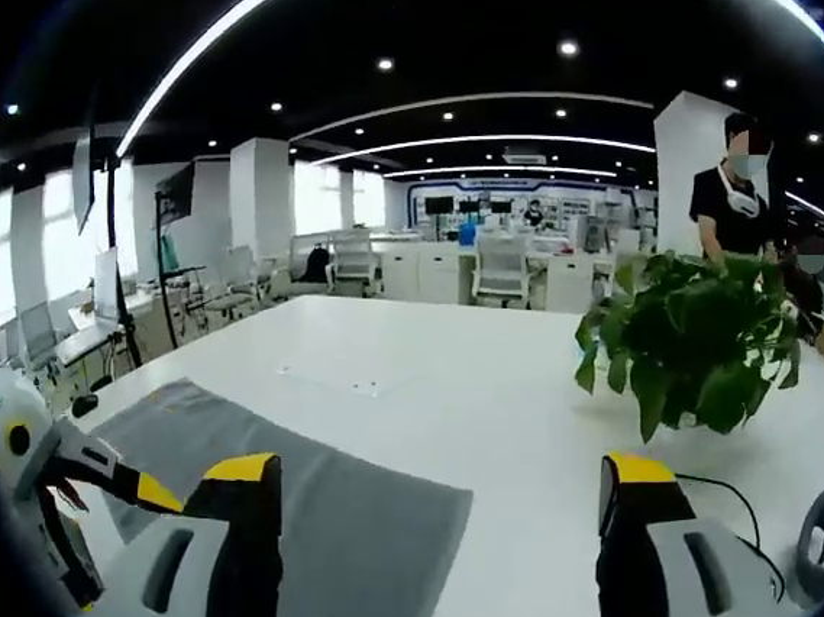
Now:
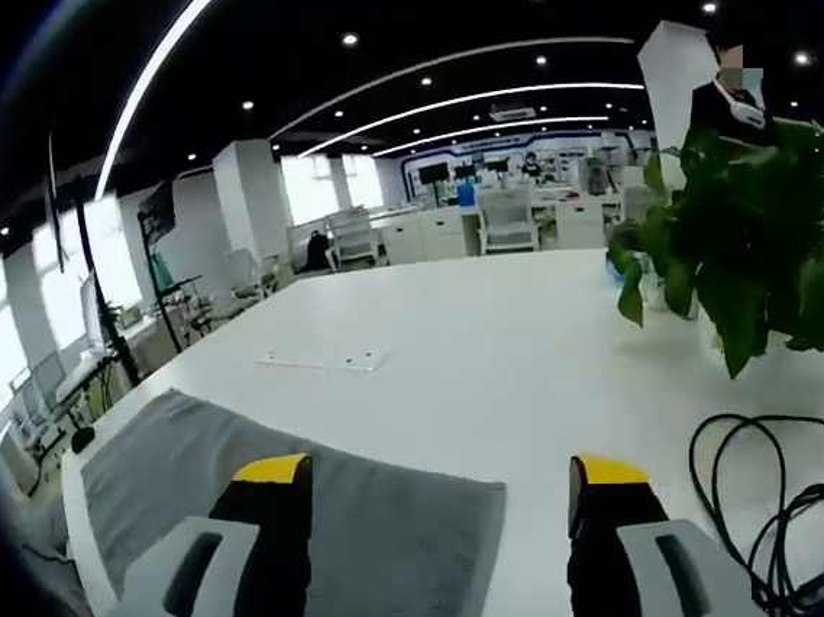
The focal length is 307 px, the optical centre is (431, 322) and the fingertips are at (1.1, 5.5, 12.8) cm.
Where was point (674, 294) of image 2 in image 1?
[614, 376]
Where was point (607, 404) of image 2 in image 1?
[554, 450]
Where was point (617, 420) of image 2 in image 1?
[559, 462]
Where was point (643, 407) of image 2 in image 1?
[580, 456]
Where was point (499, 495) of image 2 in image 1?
[466, 499]
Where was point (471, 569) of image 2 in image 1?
[437, 556]
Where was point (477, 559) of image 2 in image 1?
[443, 548]
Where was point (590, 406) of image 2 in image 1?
[541, 449]
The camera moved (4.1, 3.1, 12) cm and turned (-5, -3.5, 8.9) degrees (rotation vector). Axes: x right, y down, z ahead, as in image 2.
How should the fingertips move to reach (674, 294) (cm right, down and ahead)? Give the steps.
Same point in image 1: (614, 376)
Lens distortion: too large to triangulate
Estimated depth ≈ 23.5 cm
Right of the camera ≈ 24.3 cm
Down from the camera ≈ -2.8 cm
Offset = (right, down, depth) - fingertips = (24.3, -2.8, 23.5) - (1.1, 5.5, 12.8) = (23.2, -8.3, 10.7) cm
Is that point where the fingertips would close? no
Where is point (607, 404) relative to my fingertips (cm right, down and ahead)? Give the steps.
Same point in image 1: (554, 450)
Lens distortion: too large to triangulate
Estimated depth ≈ 27.5 cm
Right of the camera ≈ 18.5 cm
Down from the camera ≈ 8.7 cm
Offset = (right, down, depth) - fingertips = (18.5, 8.7, 27.5) - (1.1, 5.5, 12.8) = (17.4, 3.2, 14.7) cm
Is that point where the fingertips would close? no
